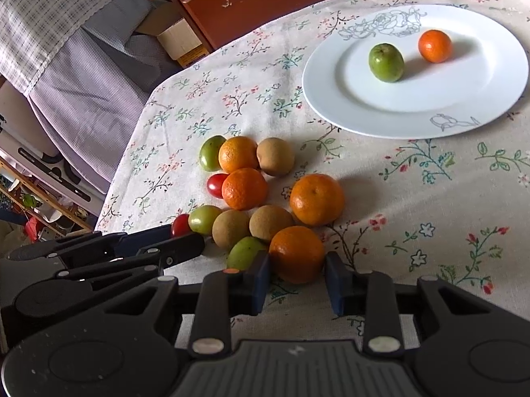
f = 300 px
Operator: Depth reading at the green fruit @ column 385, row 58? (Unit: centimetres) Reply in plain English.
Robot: 21 cm or so.
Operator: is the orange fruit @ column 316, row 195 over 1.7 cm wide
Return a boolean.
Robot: True
